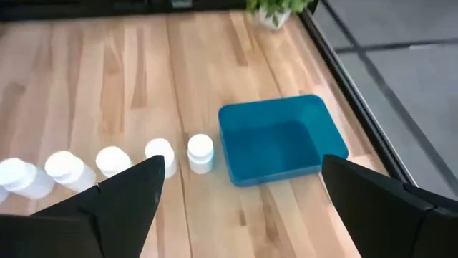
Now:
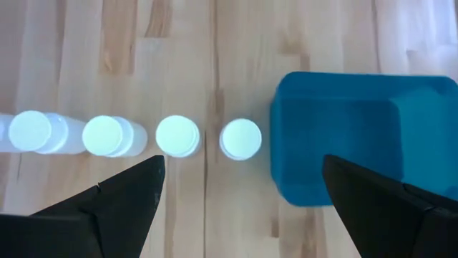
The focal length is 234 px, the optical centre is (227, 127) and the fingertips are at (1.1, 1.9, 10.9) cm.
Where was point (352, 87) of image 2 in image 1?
[267, 111]
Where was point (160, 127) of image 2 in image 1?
[147, 150]
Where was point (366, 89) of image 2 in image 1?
[277, 112]
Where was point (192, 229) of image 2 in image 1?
[178, 232]
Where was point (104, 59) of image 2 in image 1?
[103, 127]
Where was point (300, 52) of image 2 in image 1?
[233, 102]
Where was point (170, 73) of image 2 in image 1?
[150, 128]
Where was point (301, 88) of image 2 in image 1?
[236, 119]
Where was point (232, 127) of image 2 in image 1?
[194, 139]
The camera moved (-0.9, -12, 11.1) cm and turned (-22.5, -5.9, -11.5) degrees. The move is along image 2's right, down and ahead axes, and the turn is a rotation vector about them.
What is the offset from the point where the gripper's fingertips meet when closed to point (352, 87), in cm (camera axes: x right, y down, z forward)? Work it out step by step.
Match in image 1: (267, 111)
Lens distortion: small
Corrected for the turn = (267, 111) rotated by (22.5, 5.9, 11.5) degrees = (311, 22)
Parallax in y = 22 - 87 = -65 px
Pixels from centre = 22 - 127 = -105 px
Depth = (focal length × move down - pixels from centre × move ahead) / parallax = (234 × (-12) - (-105) × 11.1) / (-65) = (-2808 - (-1165.5)) / (-65) = -1642.5 / (-65) = 25.3 cm
Right of the camera = (x - centre x) × depth / focal length = (352 - 227) × 25.3 / 234 = 13.5 cm
Down from the camera = (y - centre y) × depth / focal length = (87 - 127) × 25.3 / 234 = -4.3 cm
From the fingertips = (right, down, depth) - fingertips = (13.5, -4.3, 25.3) - (1.1, 1.9, 10.9) = (12.4, -6.2, 14.4) cm
Would the fingertips close on that exact spot? no
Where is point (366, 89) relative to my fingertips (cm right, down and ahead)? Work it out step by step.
Match in image 1: (277, 112)
Lens distortion: small
Corrected for the turn = (277, 112) rotated by (22.5, 5.9, 11.5) degrees = (322, 26)
Parallax in y = 26 - 89 = -63 px
Pixels from centre = 26 - 127 = -101 px
Depth = (focal length × move down - pixels from centre × move ahead) / parallax = (234 × (-12) - (-101) × 11.1) / (-63) = (-2808 - (-1121.1)) / (-63) = -1686.9 / (-63) = 26.8 cm
Right of the camera ≈ 16.1 cm
Down from the camera ≈ -4.3 cm
From the fingertips = (right, down, depth) - fingertips = (16.1, -4.3, 26.8) - (1.1, 1.9, 10.9) = (15.0, -6.2, 15.9) cm
Would the fingertips close on that exact spot? no
